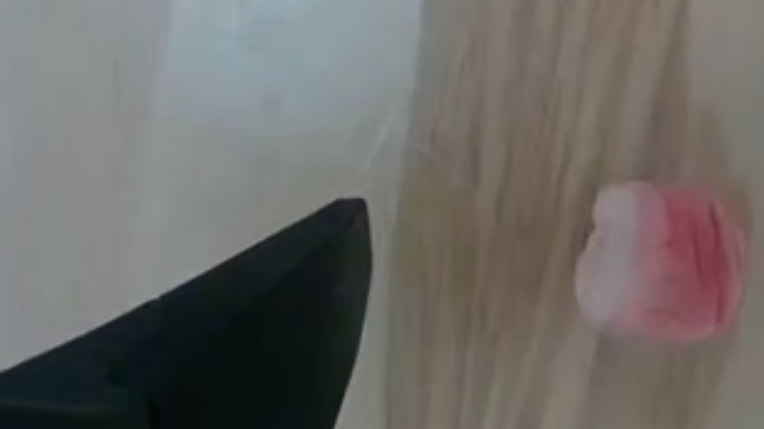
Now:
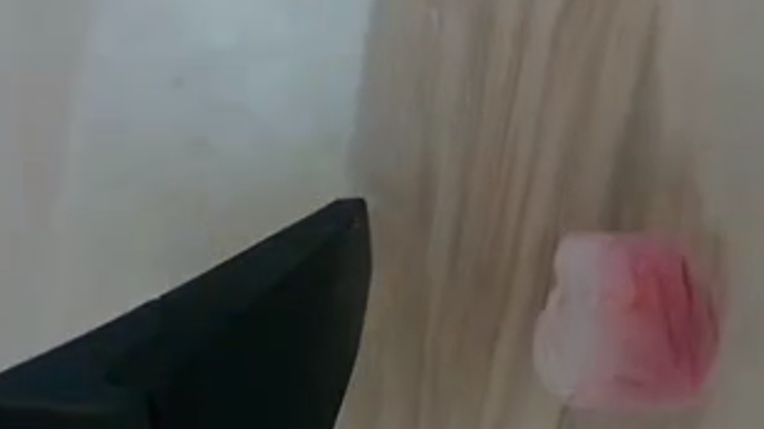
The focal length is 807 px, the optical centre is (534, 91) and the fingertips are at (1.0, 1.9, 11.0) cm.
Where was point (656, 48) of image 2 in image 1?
[686, 15]
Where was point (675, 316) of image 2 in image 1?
[704, 254]
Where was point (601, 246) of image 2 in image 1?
[636, 193]
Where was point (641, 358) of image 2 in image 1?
[672, 292]
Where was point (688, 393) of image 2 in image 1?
[715, 322]
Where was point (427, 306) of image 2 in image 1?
[478, 248]
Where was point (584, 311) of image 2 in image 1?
[620, 250]
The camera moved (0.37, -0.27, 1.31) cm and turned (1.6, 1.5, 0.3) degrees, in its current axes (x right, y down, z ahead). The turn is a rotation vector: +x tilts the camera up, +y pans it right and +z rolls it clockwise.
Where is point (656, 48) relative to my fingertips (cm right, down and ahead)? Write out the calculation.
Match in image 1: (686, 15)
Lens distortion: small
With the camera's turn undone = (686, 15) rotated by (-1.6, -1.5, -0.3) degrees = (664, 37)
Parallax in y = 37 - 48 = -11 px
Pixels from centre = 37 - 91 = -54 px
Depth = (focal length · move down - pixels from centre · move ahead) / parallax = (807 · (-0.27) - (-54) · 1.31) / (-11) = (-217.89 - (-70.74)) / (-11) = -147.15 / (-11) = 13.4 cm
Right of the camera = (x - centre x) · depth / focal length = (656 - 534) · 13.4 / 807 = 2.0 cm
Down from the camera = (y - centre y) · depth / focal length = (48 - 91) · 13.4 / 807 = -0.7 cm
From the fingertips = (right, down, depth) - fingertips = (2.0, -0.7, 13.4) - (1.0, 1.9, 11.0) = (1.0, -2.6, 2.4) cm
Would the fingertips close on that exact spot? no
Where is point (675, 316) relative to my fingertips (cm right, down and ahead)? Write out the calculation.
Match in image 1: (704, 254)
Lens distortion: small
With the camera's turn undone = (704, 254) rotated by (-1.6, -1.5, -0.3) degrees = (684, 276)
Parallax in y = 276 - 316 = -40 px
Pixels from centre = 276 - 91 = 185 px
Depth = (focal length · move down - pixels from centre · move ahead) / parallax = (807 · (-0.27) - 185 · 1.31) / (-40) = (-217.89 - 242.35) / (-40) = -460.24 / (-40) = 11.5 cm
Right of the camera = (x - centre x) · depth / focal length = (675 - 534) · 11.5 / 807 = 2.0 cm
Down from the camera = (y - centre y) · depth / focal length = (316 - 91) · 11.5 / 807 = 3.2 cm
From the fingertips = (right, down, depth) - fingertips = (2.0, 3.2, 11.5) - (1.0, 1.9, 11.0) = (1.0, 1.3, 0.5) cm
Would the fingertips close on that exact spot? maybe
